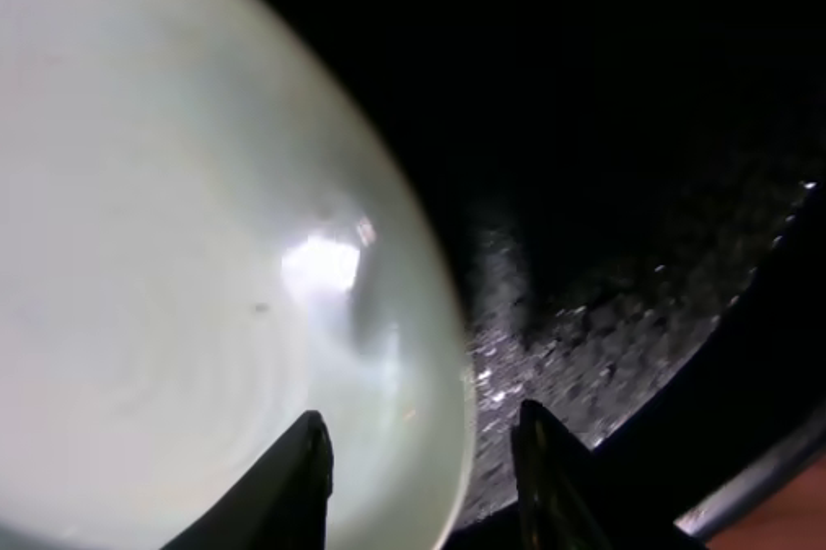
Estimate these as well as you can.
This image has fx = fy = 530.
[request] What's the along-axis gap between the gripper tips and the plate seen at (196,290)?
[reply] 0.030 metres
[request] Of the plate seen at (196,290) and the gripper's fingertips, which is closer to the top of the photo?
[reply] The plate seen at (196,290)
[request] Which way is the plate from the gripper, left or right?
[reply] Left
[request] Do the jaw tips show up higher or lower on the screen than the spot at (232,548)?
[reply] Higher
